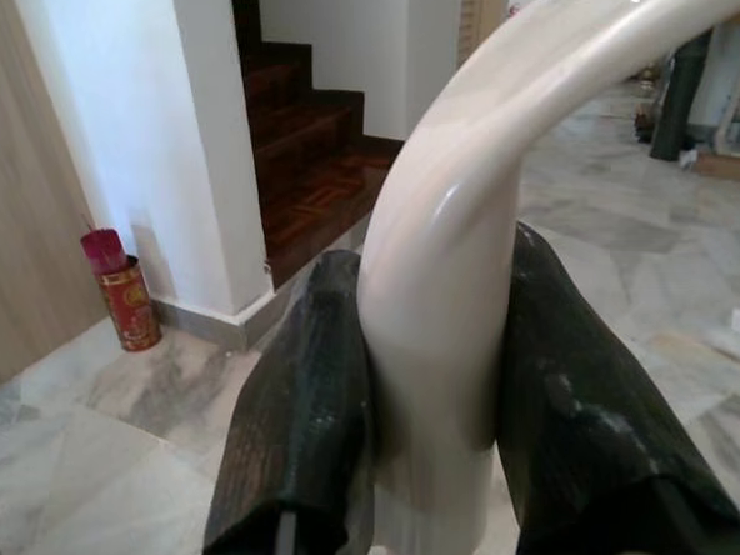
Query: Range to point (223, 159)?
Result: 102.6 centimetres
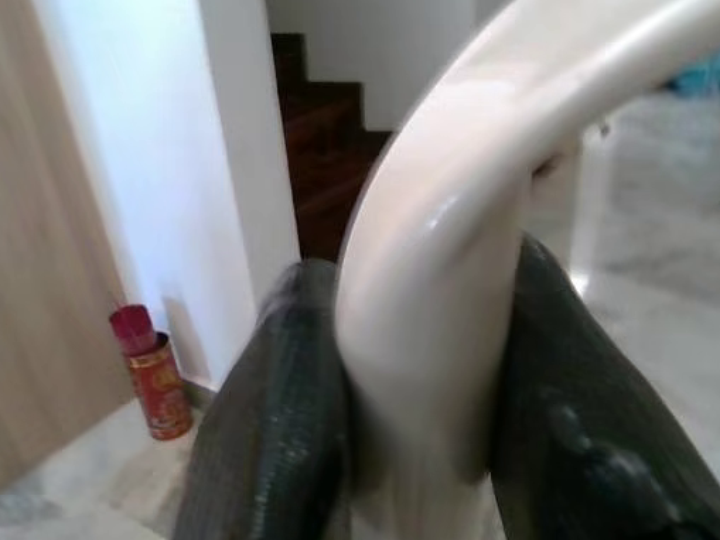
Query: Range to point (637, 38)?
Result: 8.3 centimetres
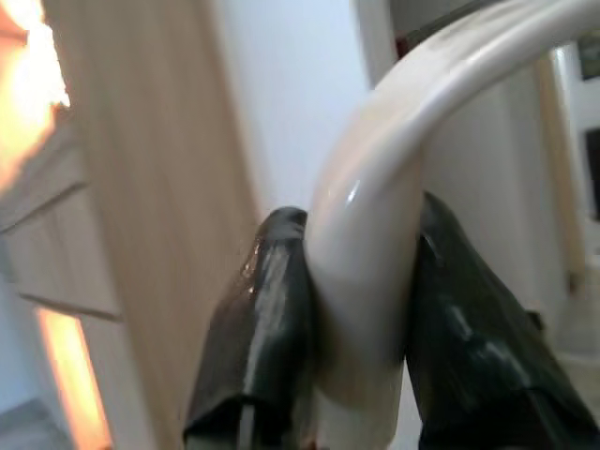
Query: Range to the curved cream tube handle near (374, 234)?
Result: 6.0 centimetres
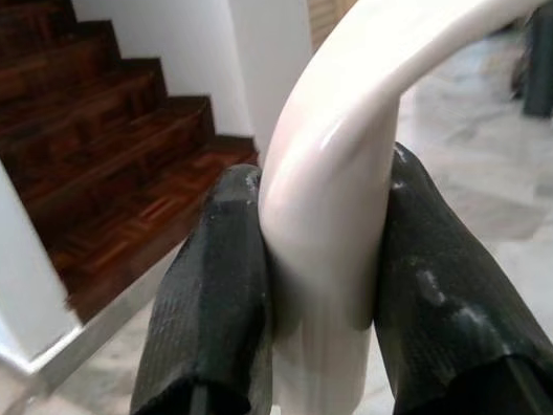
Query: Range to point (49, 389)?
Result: 99.1 centimetres
